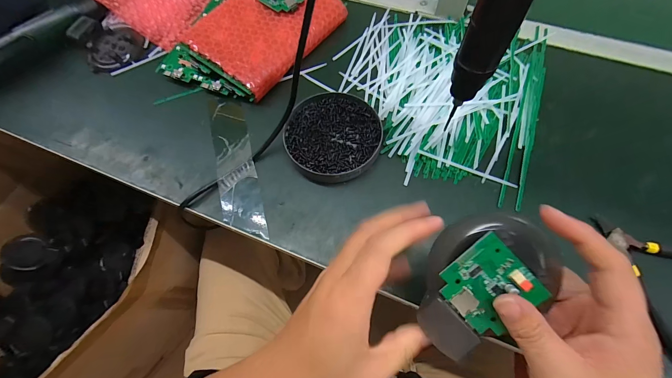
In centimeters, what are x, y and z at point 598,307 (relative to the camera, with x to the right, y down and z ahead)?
(16.2, 7.3, 17.9)

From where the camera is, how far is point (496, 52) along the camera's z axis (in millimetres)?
213

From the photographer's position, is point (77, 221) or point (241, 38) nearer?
point (241, 38)

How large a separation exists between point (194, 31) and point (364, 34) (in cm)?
23.1

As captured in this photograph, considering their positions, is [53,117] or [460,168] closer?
[460,168]

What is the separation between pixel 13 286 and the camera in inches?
28.54

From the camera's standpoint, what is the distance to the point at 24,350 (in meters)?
0.649

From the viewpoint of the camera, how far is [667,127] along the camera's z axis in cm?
31.5

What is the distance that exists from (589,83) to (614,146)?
8.9cm

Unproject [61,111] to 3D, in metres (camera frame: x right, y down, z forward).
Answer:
(-0.370, -0.105, 0.390)

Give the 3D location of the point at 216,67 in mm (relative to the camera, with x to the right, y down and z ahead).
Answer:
(-152, -155, 370)

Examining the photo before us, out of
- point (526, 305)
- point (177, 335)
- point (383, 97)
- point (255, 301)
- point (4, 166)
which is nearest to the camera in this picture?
point (526, 305)

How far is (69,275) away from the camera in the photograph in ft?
2.443

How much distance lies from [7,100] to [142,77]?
0.607 feet

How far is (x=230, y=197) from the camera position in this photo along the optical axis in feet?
1.077

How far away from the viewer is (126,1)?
0.438 metres

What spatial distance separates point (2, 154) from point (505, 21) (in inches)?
41.49

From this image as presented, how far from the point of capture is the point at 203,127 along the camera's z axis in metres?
0.371

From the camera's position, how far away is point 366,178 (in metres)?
0.329

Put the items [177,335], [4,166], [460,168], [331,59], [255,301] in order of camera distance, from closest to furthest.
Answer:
1. [460,168]
2. [331,59]
3. [255,301]
4. [177,335]
5. [4,166]

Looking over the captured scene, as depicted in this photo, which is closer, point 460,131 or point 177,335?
point 460,131

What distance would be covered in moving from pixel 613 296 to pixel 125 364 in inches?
26.50

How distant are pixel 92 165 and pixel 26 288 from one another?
68.1 cm
